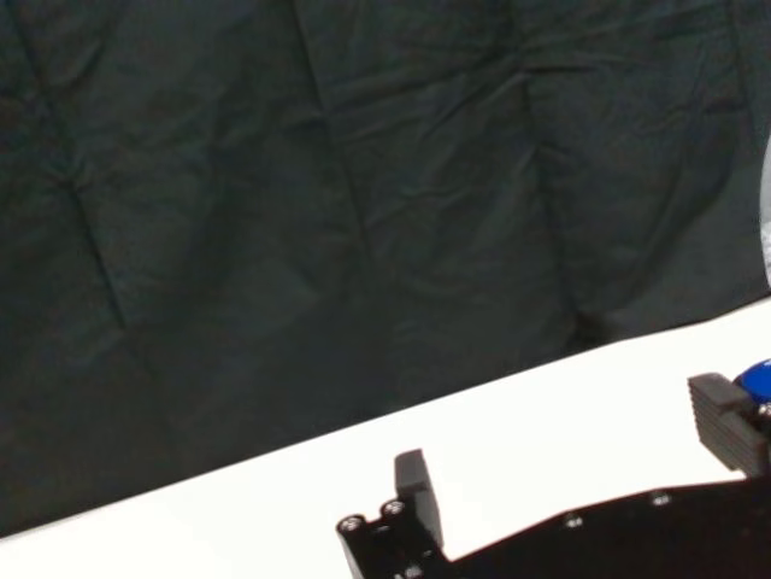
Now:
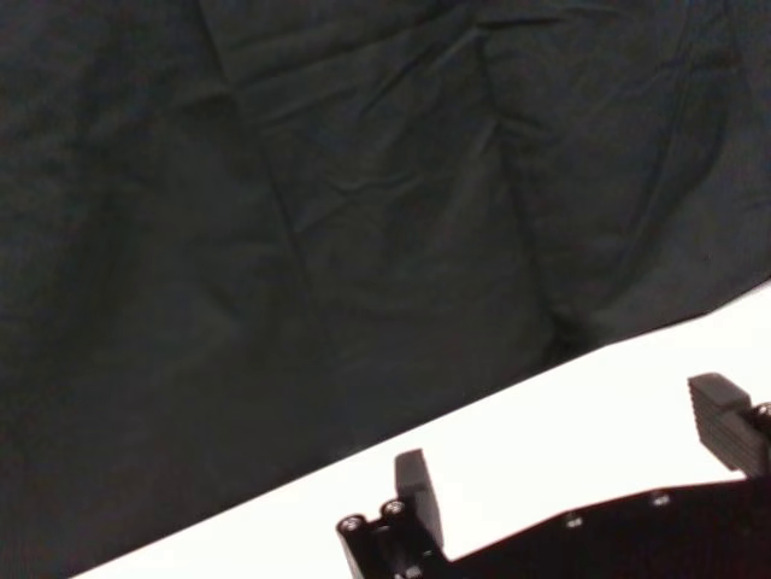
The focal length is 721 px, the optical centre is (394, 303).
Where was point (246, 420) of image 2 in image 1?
[317, 372]
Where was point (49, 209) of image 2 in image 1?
[187, 197]
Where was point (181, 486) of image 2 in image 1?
[263, 419]
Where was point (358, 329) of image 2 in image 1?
[410, 308]
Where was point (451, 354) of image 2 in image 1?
[485, 335]
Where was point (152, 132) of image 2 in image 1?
[265, 144]
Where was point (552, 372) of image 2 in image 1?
[570, 358]
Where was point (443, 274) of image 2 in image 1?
[482, 269]
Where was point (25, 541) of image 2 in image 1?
[145, 447]
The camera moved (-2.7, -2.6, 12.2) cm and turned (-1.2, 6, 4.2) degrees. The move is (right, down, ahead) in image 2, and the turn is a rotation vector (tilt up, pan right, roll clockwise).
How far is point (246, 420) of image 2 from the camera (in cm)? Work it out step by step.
Same point in image 1: (317, 372)
Lens distortion: small
Corrected for the turn = (317, 372) rotated by (1.2, -6, -4.2) degrees = (245, 366)
Disparity in y = 366 − 420 = -54 px
Pixels from centre = 366 − 303 = 63 px
Depth = (focal length × move down − pixels from centre × move ahead) / disparity = (721 × (-2.6) − 63 × 12.2) / (-54) = (-1874.6 − 768.6) / (-54) = -2643.2 / (-54) = 48.9 cm
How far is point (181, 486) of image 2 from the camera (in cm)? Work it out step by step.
Same point in image 1: (263, 419)
Lens distortion: small
Corrected for the turn = (263, 419) rotated by (1.2, -6, -4.2) degrees = (192, 418)
Disparity in y = 418 − 486 = -68 px
Pixels from centre = 418 − 303 = 115 px
Depth = (focal length × move down − pixels from centre × move ahead) / disparity = (721 × (-2.6) − 115 × 12.2) / (-68) = (-1874.6 − 1403) / (-68) = -3277.6 / (-68) = 48.2 cm
